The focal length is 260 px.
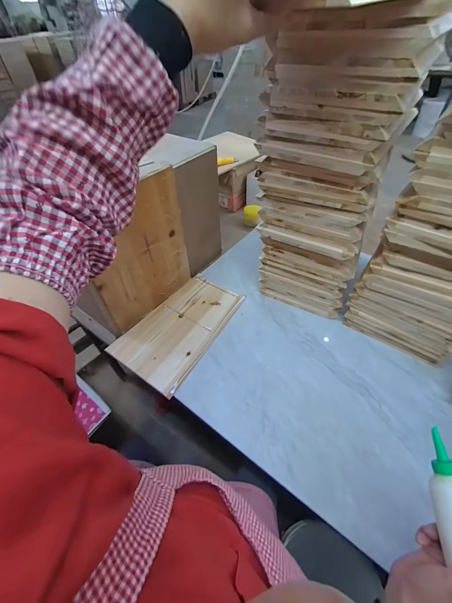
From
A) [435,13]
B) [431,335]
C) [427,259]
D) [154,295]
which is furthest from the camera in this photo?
[154,295]

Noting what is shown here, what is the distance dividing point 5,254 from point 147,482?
212 millimetres

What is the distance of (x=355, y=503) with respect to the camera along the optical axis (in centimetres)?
47.5

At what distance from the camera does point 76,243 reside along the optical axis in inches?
8.27

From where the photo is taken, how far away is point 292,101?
17.49 inches

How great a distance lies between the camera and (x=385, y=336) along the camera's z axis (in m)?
0.678

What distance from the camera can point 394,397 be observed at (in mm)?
596

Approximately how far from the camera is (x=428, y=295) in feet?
1.771

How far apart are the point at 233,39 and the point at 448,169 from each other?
0.363 metres

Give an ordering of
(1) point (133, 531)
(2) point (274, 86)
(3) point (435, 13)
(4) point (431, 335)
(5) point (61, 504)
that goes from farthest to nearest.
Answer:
(4) point (431, 335) → (2) point (274, 86) → (3) point (435, 13) → (1) point (133, 531) → (5) point (61, 504)

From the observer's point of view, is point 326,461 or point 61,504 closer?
point 61,504

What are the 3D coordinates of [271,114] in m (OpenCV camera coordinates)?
(0.085, -0.344, 0.480)

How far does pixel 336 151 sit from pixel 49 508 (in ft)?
1.862

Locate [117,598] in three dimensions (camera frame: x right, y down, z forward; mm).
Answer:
(-56, 152, 133)

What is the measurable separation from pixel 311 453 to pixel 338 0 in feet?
2.099

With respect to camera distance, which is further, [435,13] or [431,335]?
[431,335]

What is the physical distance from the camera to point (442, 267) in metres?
0.492

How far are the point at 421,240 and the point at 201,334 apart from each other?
0.523 meters

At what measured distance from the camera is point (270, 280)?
29.97 inches

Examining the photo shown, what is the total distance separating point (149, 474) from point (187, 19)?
40.9 cm

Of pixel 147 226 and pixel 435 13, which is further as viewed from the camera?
pixel 147 226

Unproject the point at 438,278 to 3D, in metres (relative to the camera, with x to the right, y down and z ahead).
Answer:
(0.417, -0.045, 0.509)

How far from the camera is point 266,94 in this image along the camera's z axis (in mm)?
459
